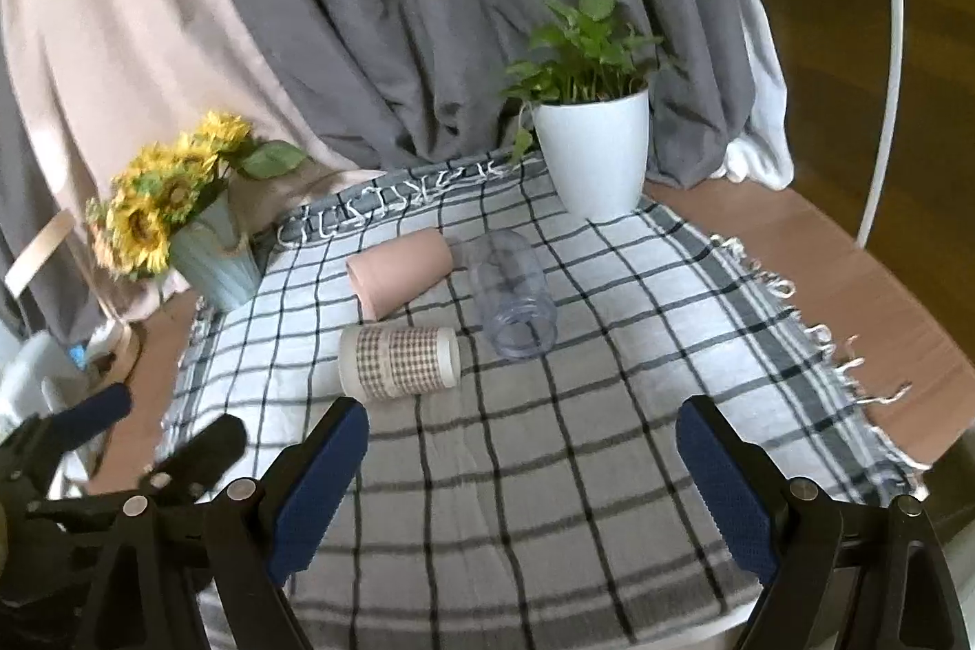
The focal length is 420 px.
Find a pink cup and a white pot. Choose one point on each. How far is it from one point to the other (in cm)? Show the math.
Pink cup: at (401, 272), depth ≈ 42.8 cm
White pot: at (595, 150), depth ≈ 44.6 cm
Offset across the image ≈ 24.7 cm
Depth offset = 44.6 - 42.8 = 1.8 cm
Distance = √(offset across the image² + depth offset²) = √(24.7² + 1.8²) = 24.8 cm
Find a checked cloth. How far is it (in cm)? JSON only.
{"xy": [585, 501], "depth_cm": 26.2}
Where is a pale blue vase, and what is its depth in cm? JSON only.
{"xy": [217, 257], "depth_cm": 47.6}
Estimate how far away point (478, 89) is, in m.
0.534
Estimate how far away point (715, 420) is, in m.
0.091
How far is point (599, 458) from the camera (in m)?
0.284
